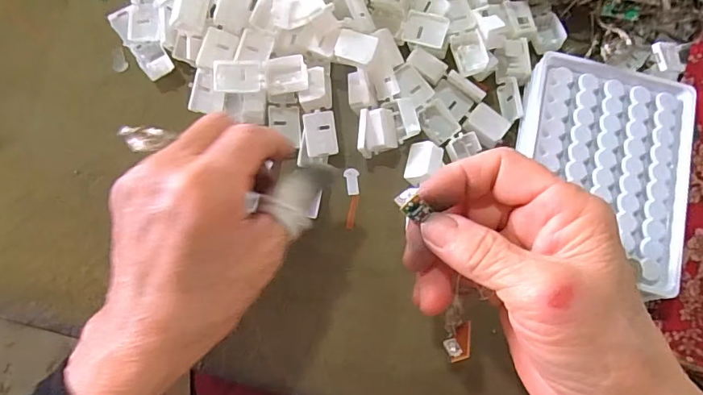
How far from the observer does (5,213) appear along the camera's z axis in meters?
0.287

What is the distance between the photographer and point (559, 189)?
19.2 cm

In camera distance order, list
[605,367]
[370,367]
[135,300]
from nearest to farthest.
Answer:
[605,367]
[135,300]
[370,367]

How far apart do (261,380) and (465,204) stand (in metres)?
0.153

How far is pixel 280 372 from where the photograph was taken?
27.3 cm

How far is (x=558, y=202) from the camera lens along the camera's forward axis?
0.622 feet

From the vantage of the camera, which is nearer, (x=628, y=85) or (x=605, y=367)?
(x=605, y=367)

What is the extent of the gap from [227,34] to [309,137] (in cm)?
8.2

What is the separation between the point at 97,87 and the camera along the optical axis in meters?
0.313

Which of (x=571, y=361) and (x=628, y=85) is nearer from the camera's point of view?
(x=571, y=361)

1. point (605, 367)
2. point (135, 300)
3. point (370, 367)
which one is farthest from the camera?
point (370, 367)

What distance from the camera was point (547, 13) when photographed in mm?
320

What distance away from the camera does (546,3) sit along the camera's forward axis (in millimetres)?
324

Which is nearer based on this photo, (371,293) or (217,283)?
(217,283)

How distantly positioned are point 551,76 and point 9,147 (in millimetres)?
335

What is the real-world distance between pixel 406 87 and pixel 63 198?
0.226 metres

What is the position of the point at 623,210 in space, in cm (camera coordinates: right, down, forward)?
(15.4, 0.8, 26.9)

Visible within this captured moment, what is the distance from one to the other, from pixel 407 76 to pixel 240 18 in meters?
0.110

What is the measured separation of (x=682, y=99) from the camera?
286mm

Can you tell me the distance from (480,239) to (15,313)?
26.3 centimetres

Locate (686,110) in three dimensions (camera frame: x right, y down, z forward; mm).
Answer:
(199, -52, 284)

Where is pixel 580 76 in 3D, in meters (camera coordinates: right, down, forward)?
(0.138, -0.073, 0.287)

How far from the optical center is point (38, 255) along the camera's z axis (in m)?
0.286
